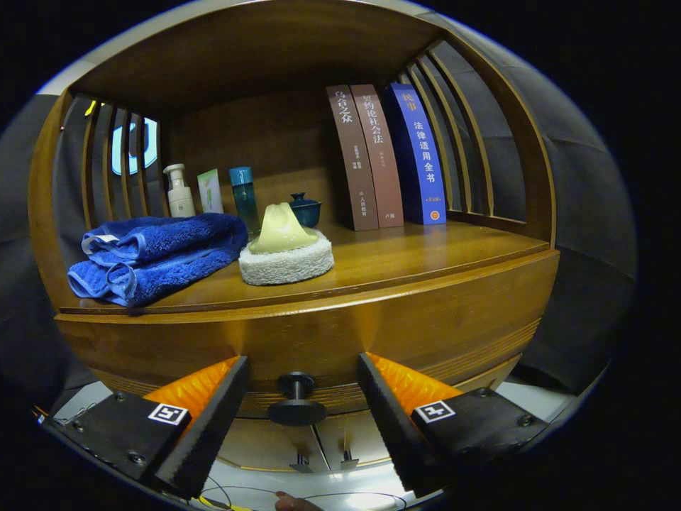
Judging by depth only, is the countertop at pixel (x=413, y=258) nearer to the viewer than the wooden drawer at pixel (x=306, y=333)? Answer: no
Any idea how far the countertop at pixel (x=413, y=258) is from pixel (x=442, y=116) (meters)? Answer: 0.309
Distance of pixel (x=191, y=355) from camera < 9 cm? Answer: no
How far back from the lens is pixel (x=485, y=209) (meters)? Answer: 0.266
